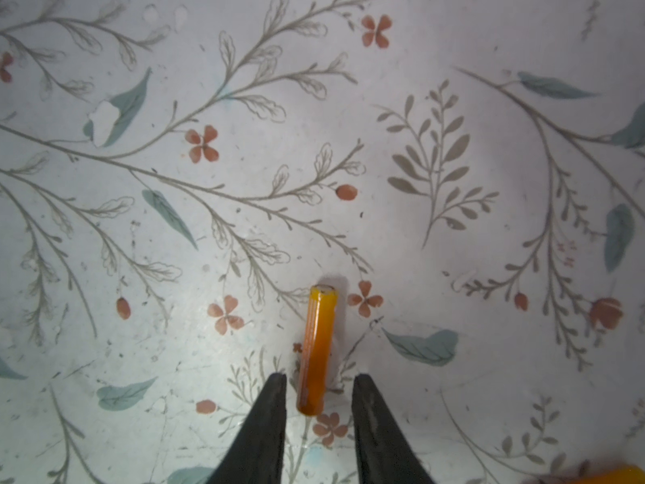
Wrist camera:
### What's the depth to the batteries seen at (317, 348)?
97 mm.

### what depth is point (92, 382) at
111 mm.

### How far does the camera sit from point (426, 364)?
105 mm.

